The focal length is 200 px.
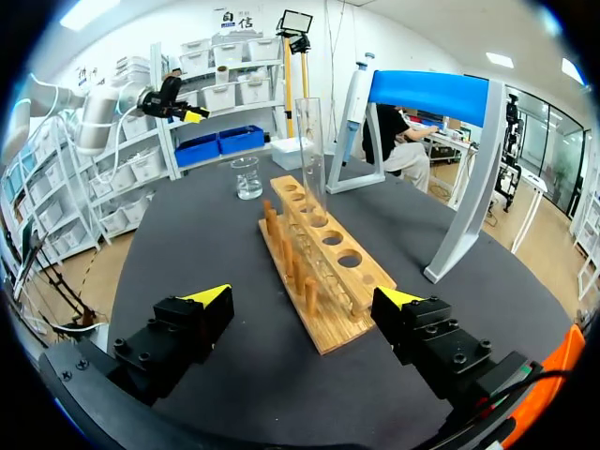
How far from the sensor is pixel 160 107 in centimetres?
33.5

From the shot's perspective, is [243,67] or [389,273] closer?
[389,273]

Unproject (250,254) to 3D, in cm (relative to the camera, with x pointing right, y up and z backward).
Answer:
(-8.1, -5.5, -29.3)

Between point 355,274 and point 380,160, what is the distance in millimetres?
380

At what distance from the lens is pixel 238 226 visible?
35.5cm

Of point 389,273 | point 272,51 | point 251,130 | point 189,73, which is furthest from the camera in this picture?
point 251,130

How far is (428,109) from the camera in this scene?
202 millimetres

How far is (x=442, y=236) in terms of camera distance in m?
0.29

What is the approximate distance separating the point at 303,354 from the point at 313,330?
1.16 inches

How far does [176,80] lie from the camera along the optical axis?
1.066 feet

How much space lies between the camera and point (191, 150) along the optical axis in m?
1.47

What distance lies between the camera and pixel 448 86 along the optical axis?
0.16 metres

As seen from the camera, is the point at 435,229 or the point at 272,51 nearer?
the point at 435,229

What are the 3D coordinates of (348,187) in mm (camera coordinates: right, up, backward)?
(102, 73, -443)

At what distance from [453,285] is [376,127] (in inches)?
13.78

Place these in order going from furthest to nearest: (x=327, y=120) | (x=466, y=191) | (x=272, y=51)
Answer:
(x=327, y=120), (x=272, y=51), (x=466, y=191)

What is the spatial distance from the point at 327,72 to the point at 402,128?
145.0 centimetres

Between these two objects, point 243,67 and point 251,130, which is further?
point 251,130

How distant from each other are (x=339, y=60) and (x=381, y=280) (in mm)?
2906

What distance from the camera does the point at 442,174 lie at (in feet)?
8.01

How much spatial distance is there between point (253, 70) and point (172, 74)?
32.06 inches

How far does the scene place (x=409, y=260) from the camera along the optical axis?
260mm

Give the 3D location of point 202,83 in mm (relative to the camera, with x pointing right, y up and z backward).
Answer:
(-1067, 1425, -1531)
